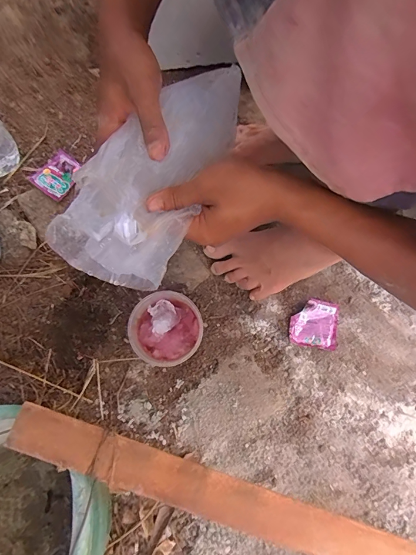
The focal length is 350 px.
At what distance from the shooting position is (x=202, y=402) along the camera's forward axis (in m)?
0.518

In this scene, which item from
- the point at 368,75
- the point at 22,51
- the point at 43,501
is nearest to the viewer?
the point at 368,75

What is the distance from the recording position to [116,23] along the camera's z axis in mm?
302

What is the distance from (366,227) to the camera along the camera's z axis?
284 mm

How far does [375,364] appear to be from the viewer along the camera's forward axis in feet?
1.766

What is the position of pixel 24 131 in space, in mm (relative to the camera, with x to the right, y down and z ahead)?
(-350, -279, 675)

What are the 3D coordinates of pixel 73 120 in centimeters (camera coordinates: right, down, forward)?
(-25.9, -30.2, 68.0)

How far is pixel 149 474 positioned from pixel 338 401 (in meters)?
0.317

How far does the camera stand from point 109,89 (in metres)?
0.323

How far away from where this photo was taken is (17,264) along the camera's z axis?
23.48 inches

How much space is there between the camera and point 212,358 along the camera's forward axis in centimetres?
53.7

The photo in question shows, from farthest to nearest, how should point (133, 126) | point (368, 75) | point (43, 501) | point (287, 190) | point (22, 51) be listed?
1. point (22, 51)
2. point (43, 501)
3. point (133, 126)
4. point (287, 190)
5. point (368, 75)

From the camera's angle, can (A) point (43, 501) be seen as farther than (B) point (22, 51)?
No

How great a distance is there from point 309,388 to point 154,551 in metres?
0.307

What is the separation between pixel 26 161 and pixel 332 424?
2.242 ft

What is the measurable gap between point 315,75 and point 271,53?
1.20 inches

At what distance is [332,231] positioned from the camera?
294mm

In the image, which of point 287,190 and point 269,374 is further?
point 269,374

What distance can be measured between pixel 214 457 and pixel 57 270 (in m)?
0.380

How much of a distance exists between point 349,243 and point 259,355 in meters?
0.285

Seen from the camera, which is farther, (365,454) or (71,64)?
(71,64)

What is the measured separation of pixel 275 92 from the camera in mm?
231

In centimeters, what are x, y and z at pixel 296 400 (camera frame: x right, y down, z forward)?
(13.0, 18.0, 52.0)
